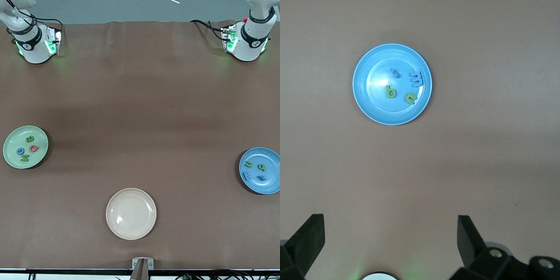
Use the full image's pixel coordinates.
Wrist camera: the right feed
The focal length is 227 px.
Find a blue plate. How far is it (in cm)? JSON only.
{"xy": [369, 102], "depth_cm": 58.8}
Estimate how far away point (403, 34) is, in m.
0.56
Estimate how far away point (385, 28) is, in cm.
56.3
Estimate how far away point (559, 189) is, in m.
0.63
